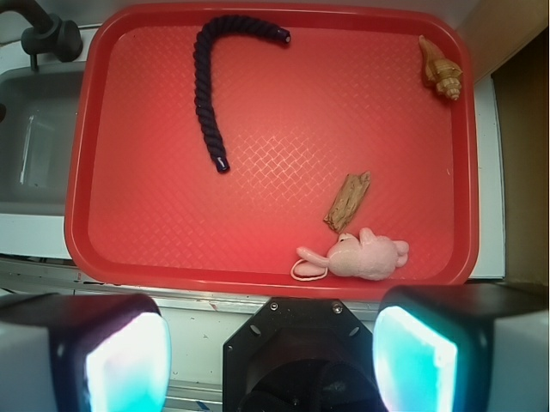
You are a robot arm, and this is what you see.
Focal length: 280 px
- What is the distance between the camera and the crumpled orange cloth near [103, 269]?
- not found
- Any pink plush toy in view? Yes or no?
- yes
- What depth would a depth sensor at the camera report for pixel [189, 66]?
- 30.2 cm
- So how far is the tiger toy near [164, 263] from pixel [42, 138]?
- not in view
